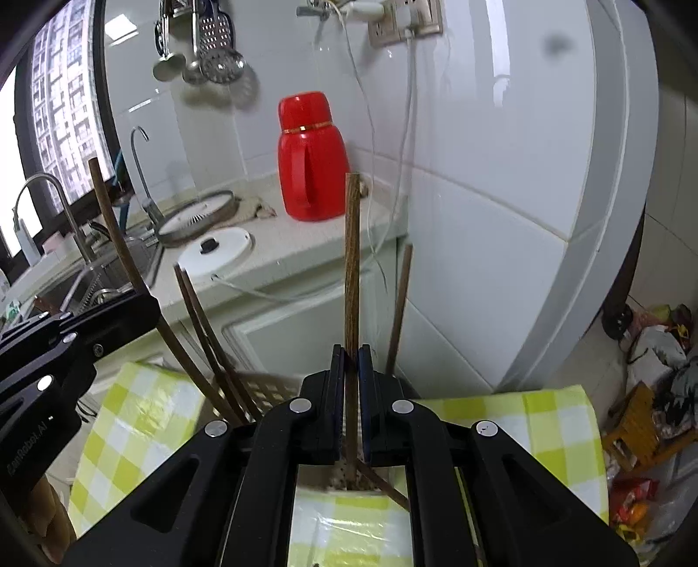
* **depth offset the point at column 216, row 315 relative to the point at column 245, row 386:** 24.0cm
* **sensor-to-point at column 254, row 196 distance:** 60.0cm
* **depth to the point at column 241, row 351:** 51.4cm
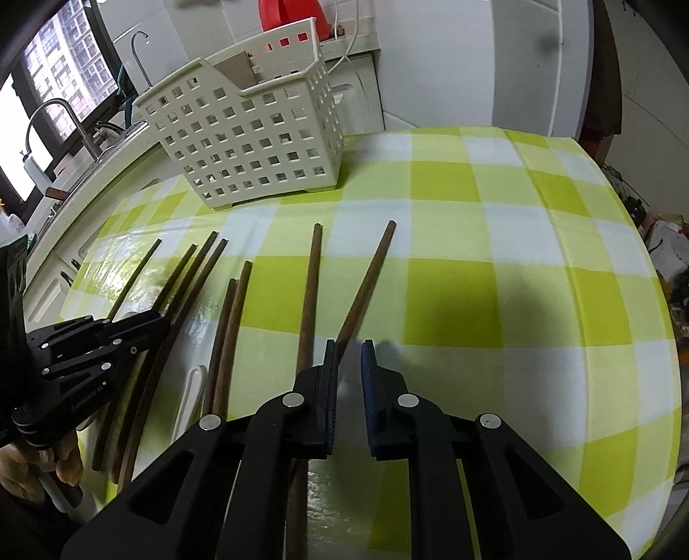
* **depth offset the point at column 156, row 147 relative to the point at column 479, row 236:** 20.4cm
* **sensor-to-point at column 532, row 267 distance:** 14.2cm
* **depth to the point at column 399, row 506:** 9.2cm
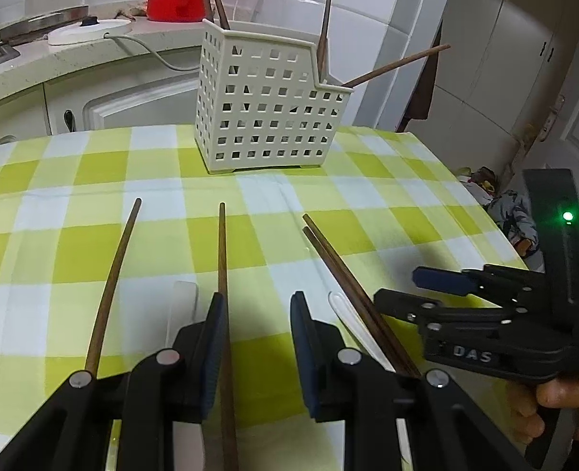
* **depth offset the point at column 24, row 119 relative to the point at column 223, row 443:** 14.5cm
* **sensor-to-point at column 388, row 174 distance:** 39.1cm
* **depth to the point at column 144, row 347:** 15.9cm
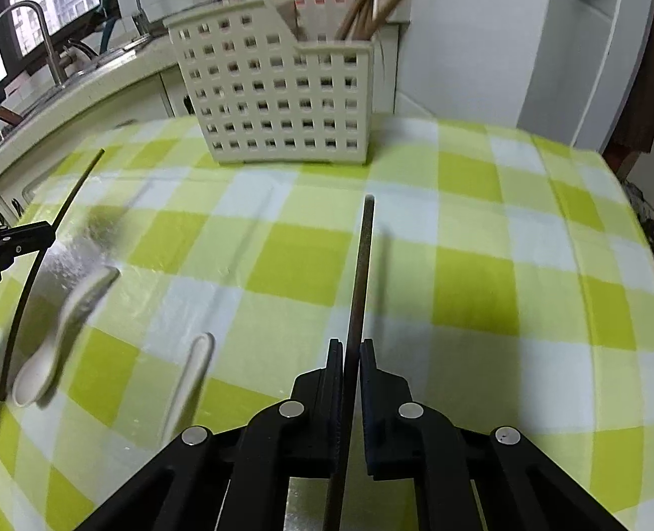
* **sensor-to-point at column 560, row 154 distance:** 25.8cm
* **depth to the point at column 296, row 285:** 18.6cm
